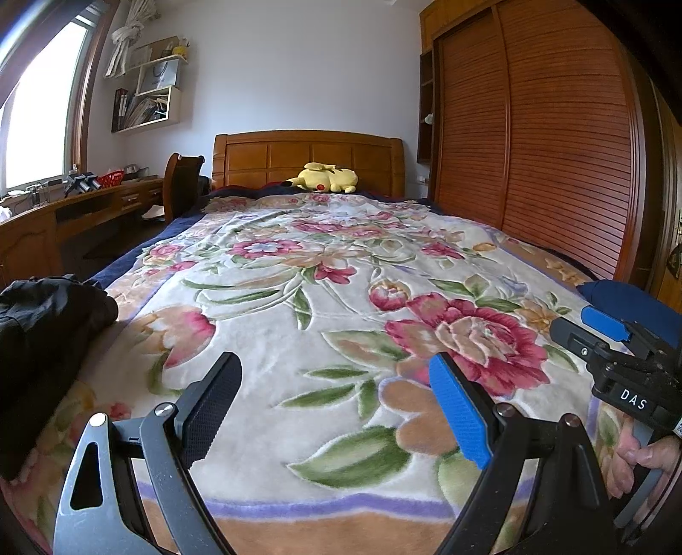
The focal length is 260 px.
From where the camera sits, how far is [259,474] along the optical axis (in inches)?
6.46

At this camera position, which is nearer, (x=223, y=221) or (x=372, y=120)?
(x=223, y=221)

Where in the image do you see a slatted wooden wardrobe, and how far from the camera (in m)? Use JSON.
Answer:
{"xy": [533, 141], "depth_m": 0.732}

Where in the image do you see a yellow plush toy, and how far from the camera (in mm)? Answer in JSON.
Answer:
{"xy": [326, 178], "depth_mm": 1561}

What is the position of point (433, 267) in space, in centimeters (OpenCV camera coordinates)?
(24.2, -4.8, 61.0)

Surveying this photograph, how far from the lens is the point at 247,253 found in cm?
64.7

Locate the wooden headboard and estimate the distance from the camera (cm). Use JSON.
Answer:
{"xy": [307, 158], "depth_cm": 168.3}

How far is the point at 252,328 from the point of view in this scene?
1.169 ft

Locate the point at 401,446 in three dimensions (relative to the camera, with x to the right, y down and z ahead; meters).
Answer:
(0.058, 0.135, 0.191)

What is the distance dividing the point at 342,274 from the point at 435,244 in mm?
403

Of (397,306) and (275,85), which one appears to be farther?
(275,85)

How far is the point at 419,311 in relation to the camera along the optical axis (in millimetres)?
423

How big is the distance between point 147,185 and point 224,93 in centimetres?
87.4

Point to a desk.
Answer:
[64,218]

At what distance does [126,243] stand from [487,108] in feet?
6.430

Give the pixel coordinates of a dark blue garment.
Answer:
(631, 299)

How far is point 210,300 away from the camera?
1.368ft

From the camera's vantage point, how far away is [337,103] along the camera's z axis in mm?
1615

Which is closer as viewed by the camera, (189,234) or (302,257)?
(302,257)

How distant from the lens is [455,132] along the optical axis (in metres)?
1.279

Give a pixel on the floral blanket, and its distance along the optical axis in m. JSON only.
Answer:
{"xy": [324, 299], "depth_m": 0.448}

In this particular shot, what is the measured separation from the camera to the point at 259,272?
1.783 feet

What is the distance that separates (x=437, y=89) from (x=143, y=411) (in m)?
2.011
